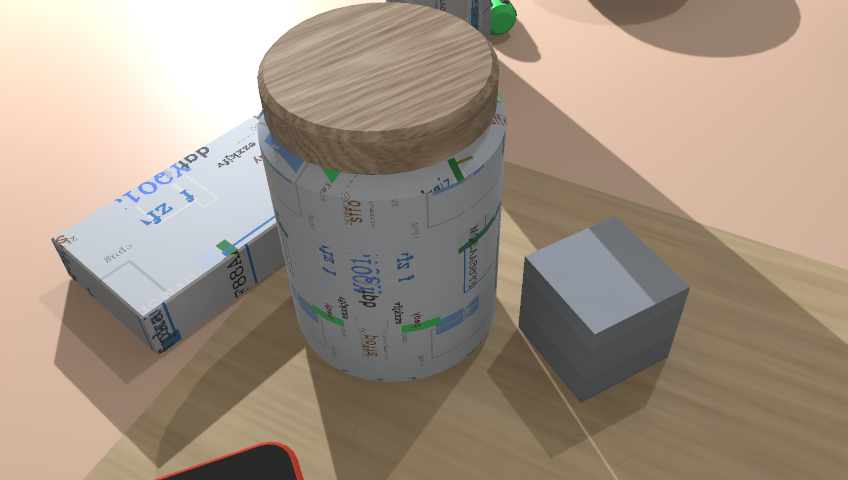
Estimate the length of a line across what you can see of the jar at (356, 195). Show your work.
Physical size ~ 7.0 cm
Opposite edges: (274, 208), (502, 174)
Size in pixels = sqrt((502 - 274)**2 + (208 - 174)**2) = 231 px
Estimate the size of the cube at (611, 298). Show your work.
Physical size ~ 5.7 cm
Opposite edges: (530, 341), (669, 268)
Size in pixels = sqrt((669 - 530)**2 + (341 - 268)**2) = 157 px
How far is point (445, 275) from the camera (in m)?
0.250
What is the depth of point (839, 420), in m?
0.274
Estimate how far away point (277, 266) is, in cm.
32.8
